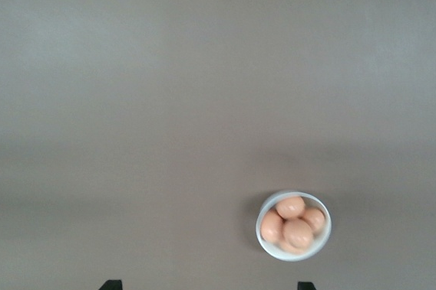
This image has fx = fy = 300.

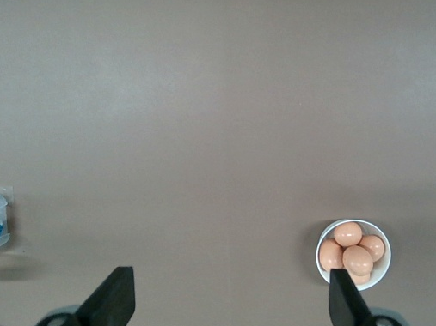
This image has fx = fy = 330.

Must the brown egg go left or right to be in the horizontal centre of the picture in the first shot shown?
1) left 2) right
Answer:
1
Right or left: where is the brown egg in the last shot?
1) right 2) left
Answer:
1
